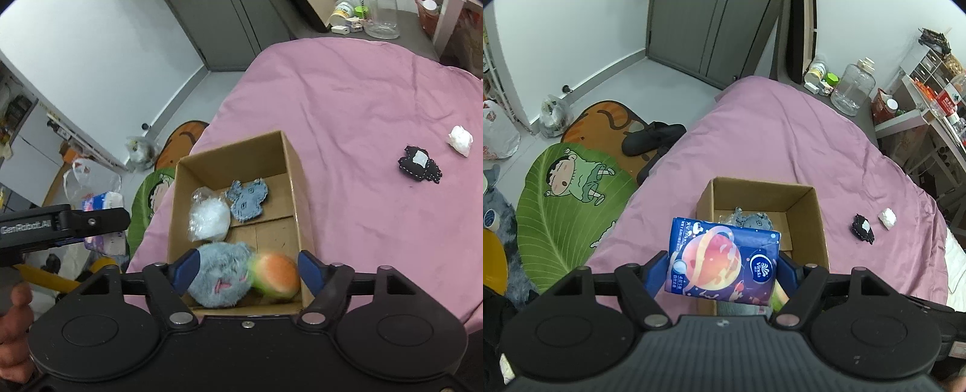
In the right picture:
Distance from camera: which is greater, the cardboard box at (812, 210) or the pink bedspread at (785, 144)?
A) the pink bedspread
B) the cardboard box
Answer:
A
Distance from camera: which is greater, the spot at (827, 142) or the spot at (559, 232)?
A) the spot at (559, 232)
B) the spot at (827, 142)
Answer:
A
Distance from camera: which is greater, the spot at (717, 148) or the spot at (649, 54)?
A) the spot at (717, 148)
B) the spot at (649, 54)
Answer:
B
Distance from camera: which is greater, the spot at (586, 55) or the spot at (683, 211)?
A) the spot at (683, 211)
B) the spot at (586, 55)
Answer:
B
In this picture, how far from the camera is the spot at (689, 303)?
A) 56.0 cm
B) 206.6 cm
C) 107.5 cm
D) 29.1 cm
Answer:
D
